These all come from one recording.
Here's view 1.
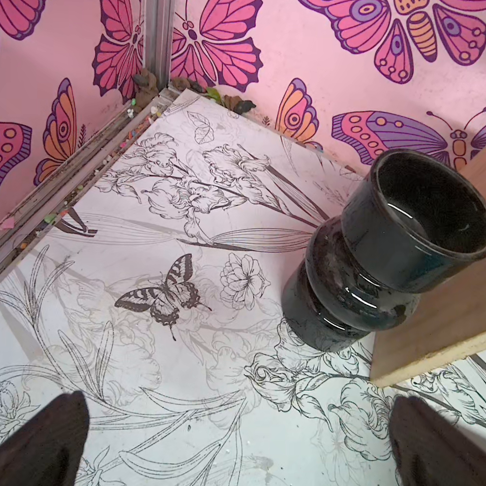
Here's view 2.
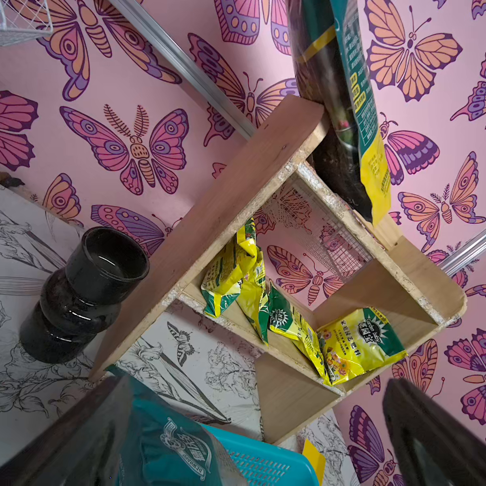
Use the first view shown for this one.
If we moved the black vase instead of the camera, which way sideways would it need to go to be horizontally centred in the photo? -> Left
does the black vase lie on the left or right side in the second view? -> Left
